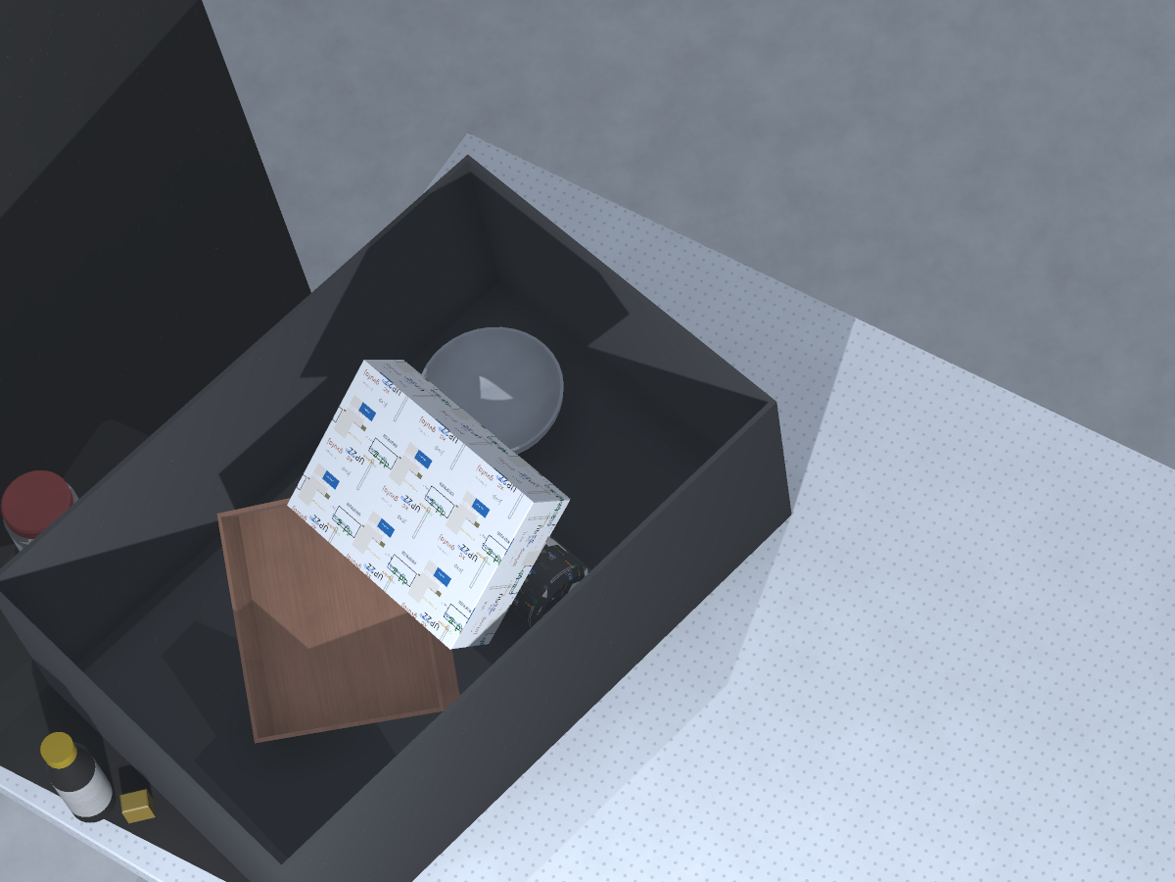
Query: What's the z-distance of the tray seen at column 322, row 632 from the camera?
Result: About 289cm
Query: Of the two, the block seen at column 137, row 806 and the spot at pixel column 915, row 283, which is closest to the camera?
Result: The block seen at column 137, row 806
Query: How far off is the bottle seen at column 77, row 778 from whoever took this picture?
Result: About 282cm
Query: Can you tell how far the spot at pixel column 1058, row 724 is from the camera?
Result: About 284cm
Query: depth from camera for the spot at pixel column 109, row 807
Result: About 290cm
